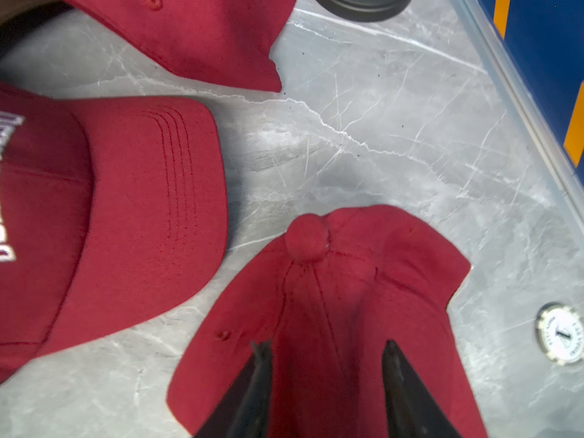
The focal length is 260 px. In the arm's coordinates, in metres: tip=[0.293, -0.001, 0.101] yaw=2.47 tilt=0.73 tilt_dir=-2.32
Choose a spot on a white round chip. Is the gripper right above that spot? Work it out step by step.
White round chip: at (562, 334)
Where the gripper would land: (319, 319)
Gap right in the picture ≈ 0.184 m
Gap up in the picture ≈ -0.010 m
Picture right, in the arm's axes = (cos(yaw), sin(yaw)) = (cos(2.47), sin(2.47)) = (-0.783, 0.622)
Picture up, in the arm's axes = (-sin(yaw), cos(yaw)) = (-0.622, -0.783)
Move = gap right × picture right + gap up × picture up = 0.184 × (-0.783, 0.622) + (-0.010) × (-0.622, -0.783) = (-0.138, 0.122) m
Goal = tip + move = (0.293, -0.001) + (-0.138, 0.122) = (0.155, 0.121) m
Distance to move = √((-0.138)² + 0.122²) = 0.184 m
Lined up (within 0.02 m)? 0.184 ≥ 0.02, so no
